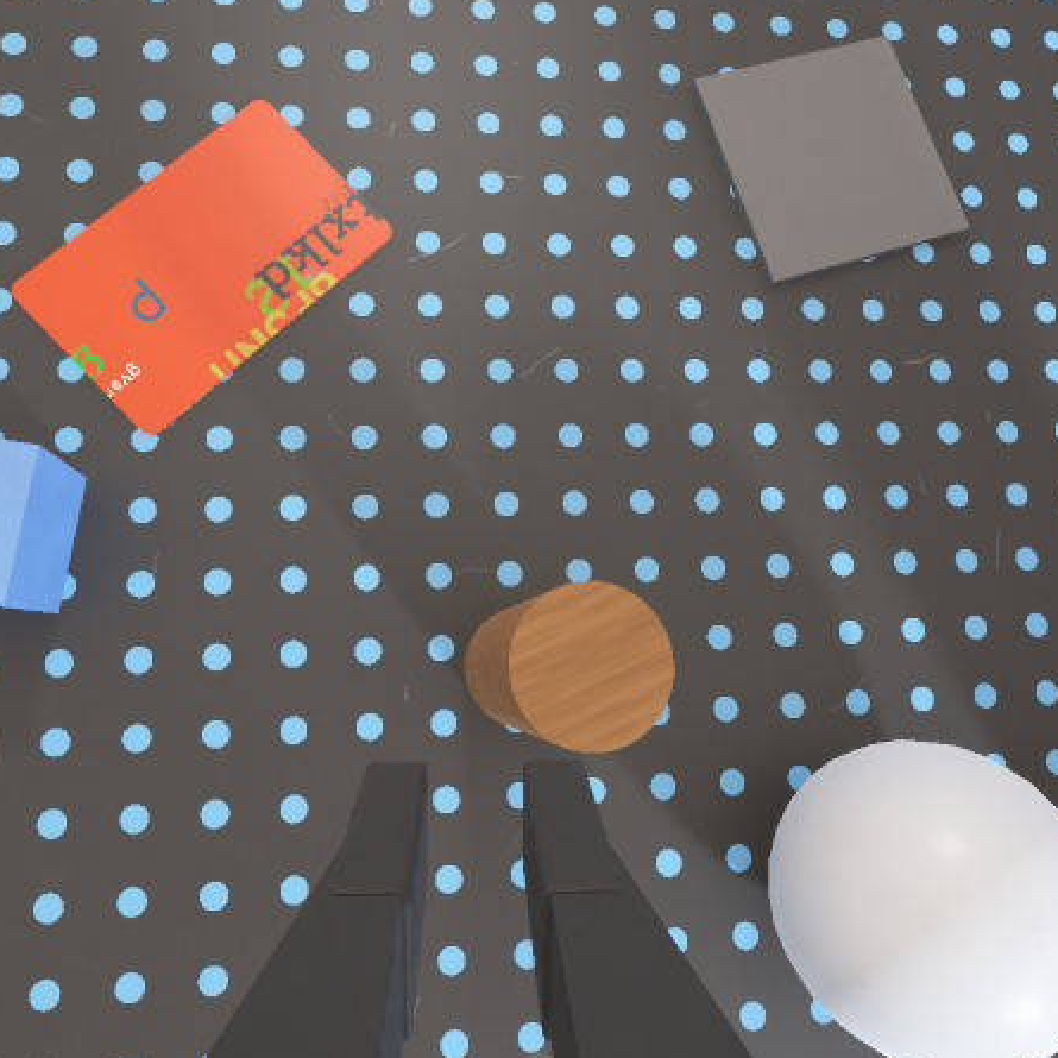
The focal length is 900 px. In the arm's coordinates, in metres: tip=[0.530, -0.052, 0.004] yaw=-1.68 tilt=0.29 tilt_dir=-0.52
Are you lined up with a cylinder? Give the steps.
Cylinder: at (574, 666)
Where the gripper would land: (428, 756)
Error right in the image ≈ 0.021 m
Error up in the image ≈ 0.021 m
Image right, in the arm's axes = (cos(yaw), sin(yaw)) = (cos(-1.68), sin(-1.68)) = (-0.109, -0.994)
Image up, in the arm's axes = (-sin(yaw), cos(yaw)) = (0.994, -0.109)
Move = error right · image right + error up · image up = 0.021 · (-0.109, -0.994) + 0.021 · (0.994, -0.109) = (0.019, -0.023) m
New position = tip + move = (0.530, -0.052) + (0.019, -0.023) = (0.549, -0.075) m
Distance to move = √(0.019² + (-0.023)²) = 0.030 m
Lined up (within 0.02 m)? 0.030 ≥ 0.02, so no
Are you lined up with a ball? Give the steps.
Ball: at (940, 907)
Where the gripper would land: (428, 756)
Error right in the image ≈ 0.092 m
Error up in the image ≈ -0.023 m
Image right, in the arm's axes = (cos(yaw), sin(yaw)) = (cos(-1.68), sin(-1.68)) = (-0.109, -0.994)
Image up, in the arm's axes = (-sin(yaw), cos(yaw)) = (0.994, -0.109)
Move = error right · image right + error up · image up = 0.092 · (-0.109, -0.994) + (-0.023) · (0.994, -0.109) = (-0.033, -0.089) m
New position = tip + move = (0.530, -0.052) + (-0.033, -0.089) = (0.497, -0.141) m
Distance to move = √((-0.033)² + (-0.089)²) = 0.095 m
Lined up (within 0.02 m)? 0.095 ≥ 0.02, so no
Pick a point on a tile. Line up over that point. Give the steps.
Tile: at (828, 158)
Where the gripper would land: (428, 756)
Error right in the image ≈ 0.117 m
Error up in the image ≈ 0.169 m
Image right, in the arm's axes = (cos(yaw), sin(yaw)) = (cos(-1.68), sin(-1.68)) = (-0.109, -0.994)
Image up, in the arm's axes = (-sin(yaw), cos(yaw)) = (0.994, -0.109)
Move = error right · image right + error up · image up = 0.117 · (-0.109, -0.994) + 0.169 · (0.994, -0.109) = (0.155, -0.135) m
New position = tip + move = (0.530, -0.052) + (0.155, -0.135) = (0.685, -0.187) m
Distance to move = √(0.155² + (-0.135)²) = 0.206 m
Lined up already (within 0.02 m)? 0.206 ≥ 0.02, so no
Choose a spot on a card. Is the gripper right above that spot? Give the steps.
Card: at (203, 265)
Where the gripper would land: (428, 756)
Error right in the image ≈ -0.060 m
Error up in the image ≈ 0.127 m
Image right, in the arm's axes = (cos(yaw), sin(yaw)) = (cos(-1.68), sin(-1.68)) = (-0.109, -0.994)
Image up, in the arm's axes = (-sin(yaw), cos(yaw)) = (0.994, -0.109)
Move = error right · image right + error up · image up = -0.060 · (-0.109, -0.994) + 0.127 · (0.994, -0.109) = (0.133, 0.046) m
New position = tip + move = (0.530, -0.052) + (0.133, 0.046) = (0.663, -0.006) m
Distance to move = √(0.133² + 0.046²) = 0.141 m
Lined up (within 0.02 m)? 0.141 ≥ 0.02, so no
